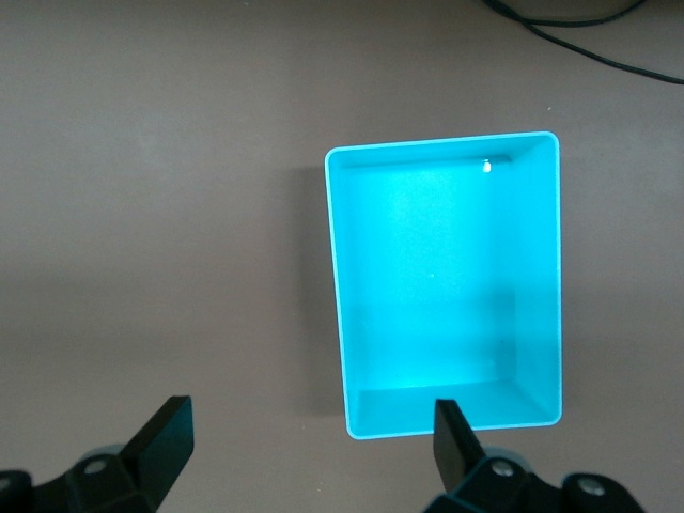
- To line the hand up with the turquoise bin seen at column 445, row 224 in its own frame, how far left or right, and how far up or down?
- right by 14.2 centimetres, then up by 6.0 centimetres
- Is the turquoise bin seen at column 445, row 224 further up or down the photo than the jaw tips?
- up
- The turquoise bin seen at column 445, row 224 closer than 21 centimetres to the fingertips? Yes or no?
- no
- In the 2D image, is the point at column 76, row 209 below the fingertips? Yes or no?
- no
